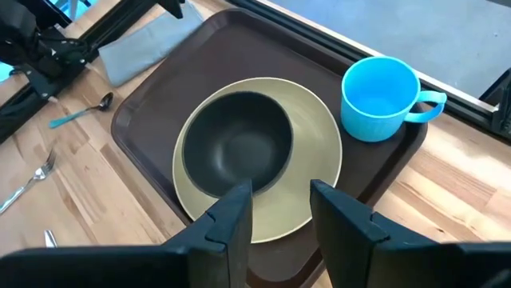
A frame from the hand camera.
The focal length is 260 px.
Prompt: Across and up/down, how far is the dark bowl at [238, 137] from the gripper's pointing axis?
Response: The in-plane displacement from the gripper axis to the dark bowl at [238, 137] amounts to 4.6 cm to the left and 7.1 cm down.

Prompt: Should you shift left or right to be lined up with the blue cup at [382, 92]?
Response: Right, no doubt.

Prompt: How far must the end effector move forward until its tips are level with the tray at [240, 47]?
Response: It's 44.2 cm.

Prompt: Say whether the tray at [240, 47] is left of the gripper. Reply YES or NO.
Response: YES.

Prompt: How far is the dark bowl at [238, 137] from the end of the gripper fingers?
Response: I'd put it at 29.0 cm.

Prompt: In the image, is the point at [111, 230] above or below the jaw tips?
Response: In the image, the point at [111, 230] is below the jaw tips.

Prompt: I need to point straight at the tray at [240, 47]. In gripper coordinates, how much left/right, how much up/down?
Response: In the gripper frame, pointing the fingers straight at the tray at [240, 47] calls for a shift of 5.1 cm to the left and 5.6 cm up.

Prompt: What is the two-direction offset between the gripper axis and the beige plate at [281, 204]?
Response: Move the gripper 1.8 cm to the right and 15.0 cm down.

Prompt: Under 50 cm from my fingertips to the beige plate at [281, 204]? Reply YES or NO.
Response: YES.

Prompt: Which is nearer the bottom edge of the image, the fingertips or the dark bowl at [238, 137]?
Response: The fingertips are closer to the bottom edge than the dark bowl at [238, 137].

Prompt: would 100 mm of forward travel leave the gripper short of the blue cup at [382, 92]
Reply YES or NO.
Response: YES.

